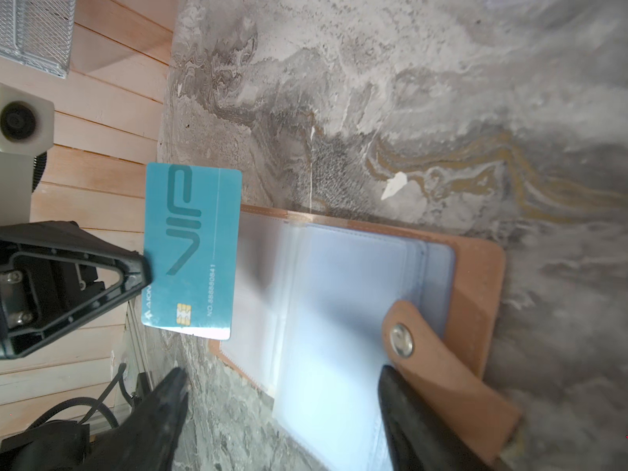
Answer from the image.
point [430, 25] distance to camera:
11 cm
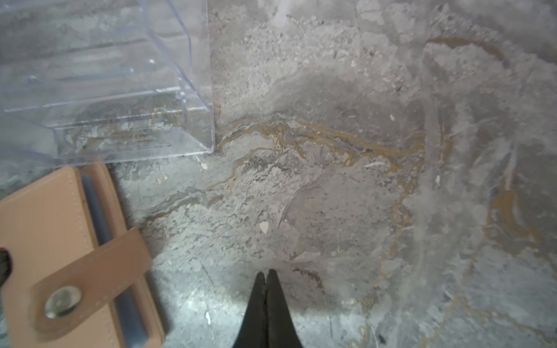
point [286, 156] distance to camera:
11 cm
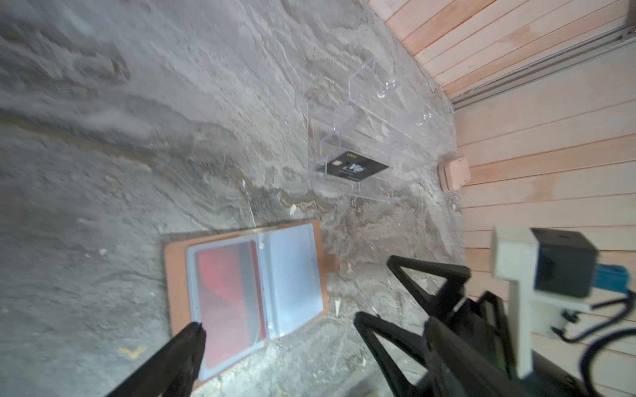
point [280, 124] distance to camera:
25 cm
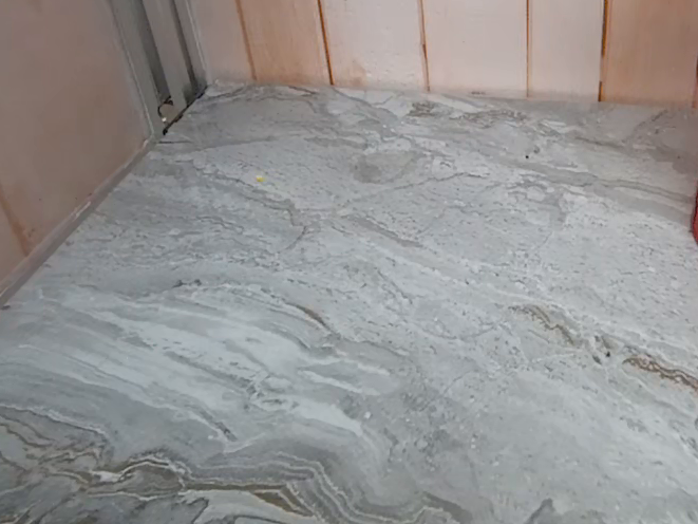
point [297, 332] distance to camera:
30 cm
